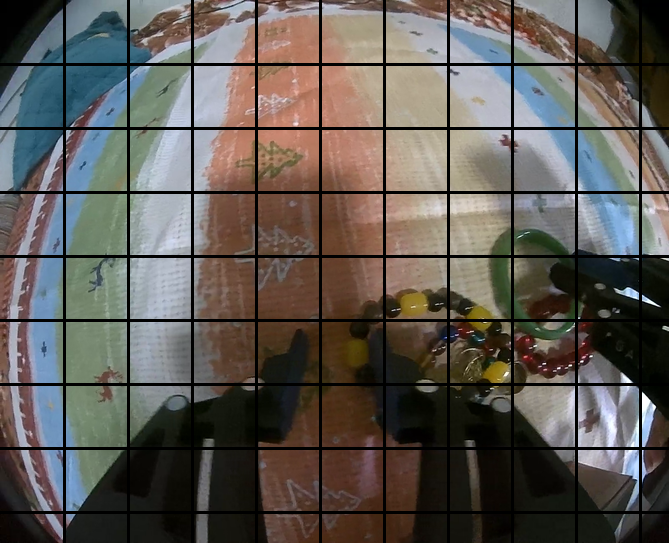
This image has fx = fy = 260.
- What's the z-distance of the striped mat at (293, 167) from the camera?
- approximately 5.9 inches
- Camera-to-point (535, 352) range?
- approximately 4.5 inches
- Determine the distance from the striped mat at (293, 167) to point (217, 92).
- approximately 5.7 inches
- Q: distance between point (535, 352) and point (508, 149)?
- approximately 6.1 inches
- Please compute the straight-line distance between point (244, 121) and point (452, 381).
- approximately 8.8 inches
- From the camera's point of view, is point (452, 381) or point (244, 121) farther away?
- point (244, 121)
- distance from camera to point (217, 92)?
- approximately 7.1 inches
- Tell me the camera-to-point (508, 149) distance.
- approximately 6.2 inches
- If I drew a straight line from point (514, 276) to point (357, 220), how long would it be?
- approximately 4.0 inches
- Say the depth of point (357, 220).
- approximately 5.5 inches
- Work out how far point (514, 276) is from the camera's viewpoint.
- approximately 5.1 inches
